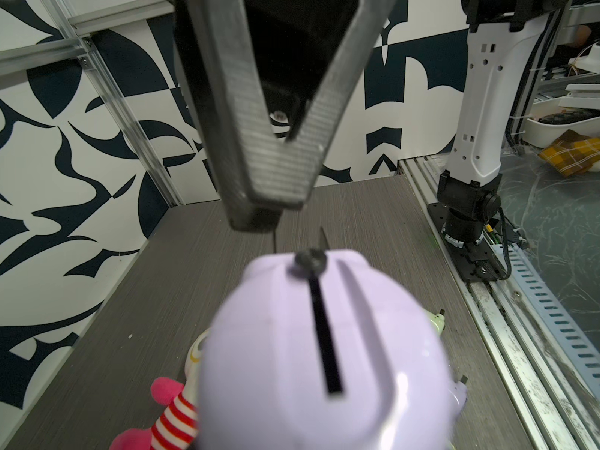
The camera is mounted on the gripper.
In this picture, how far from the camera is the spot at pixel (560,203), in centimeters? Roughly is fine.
50 cm
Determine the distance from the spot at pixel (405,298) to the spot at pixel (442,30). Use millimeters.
713 mm
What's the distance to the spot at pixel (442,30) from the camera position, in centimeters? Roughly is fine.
55 cm
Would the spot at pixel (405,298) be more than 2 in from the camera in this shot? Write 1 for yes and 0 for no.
1
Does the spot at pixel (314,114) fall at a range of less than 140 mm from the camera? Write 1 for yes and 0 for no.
1
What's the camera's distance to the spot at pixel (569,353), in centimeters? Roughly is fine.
33 cm
